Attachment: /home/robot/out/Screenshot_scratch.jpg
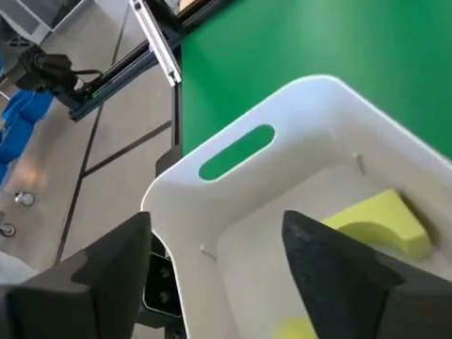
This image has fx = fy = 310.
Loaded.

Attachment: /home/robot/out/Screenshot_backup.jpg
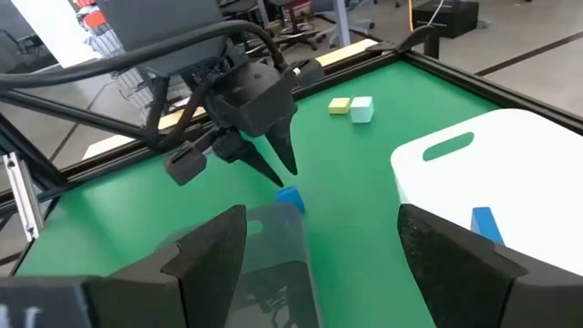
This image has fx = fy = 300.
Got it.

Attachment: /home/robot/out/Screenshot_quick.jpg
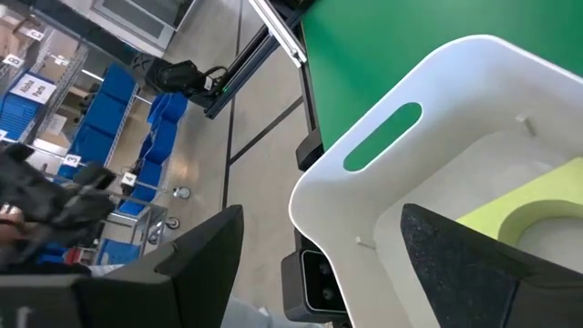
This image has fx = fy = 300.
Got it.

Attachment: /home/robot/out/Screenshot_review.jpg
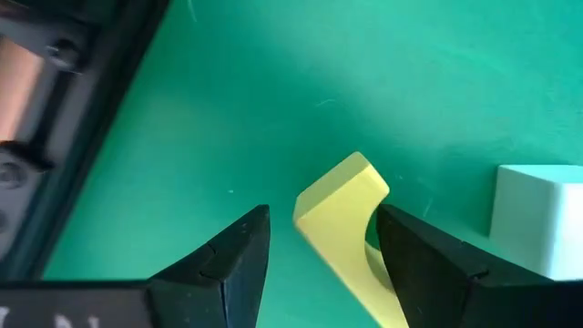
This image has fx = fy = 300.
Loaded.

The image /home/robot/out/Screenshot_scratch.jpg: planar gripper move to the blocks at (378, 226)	8.9 cm right and 2.6 cm down
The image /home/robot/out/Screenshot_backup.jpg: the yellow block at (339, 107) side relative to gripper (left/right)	right
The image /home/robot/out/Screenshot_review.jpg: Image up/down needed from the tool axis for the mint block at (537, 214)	up
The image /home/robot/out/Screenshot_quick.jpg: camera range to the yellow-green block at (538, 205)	13.6 cm
